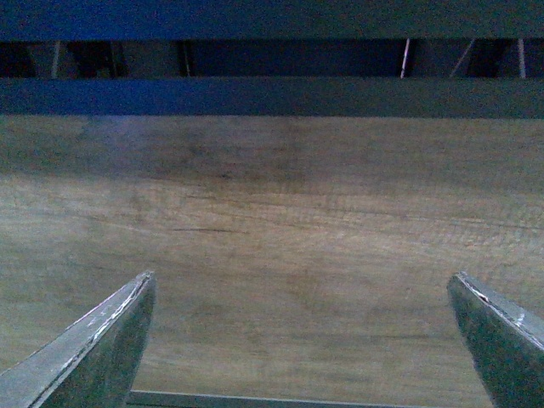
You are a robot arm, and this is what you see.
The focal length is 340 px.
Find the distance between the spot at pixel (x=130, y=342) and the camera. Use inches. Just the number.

3.3

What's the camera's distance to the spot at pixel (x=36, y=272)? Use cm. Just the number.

34.9

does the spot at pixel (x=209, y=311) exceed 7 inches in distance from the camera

yes

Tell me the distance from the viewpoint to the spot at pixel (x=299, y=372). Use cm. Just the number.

40.6

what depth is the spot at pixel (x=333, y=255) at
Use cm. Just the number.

30.9

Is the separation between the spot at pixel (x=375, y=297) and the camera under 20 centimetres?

no

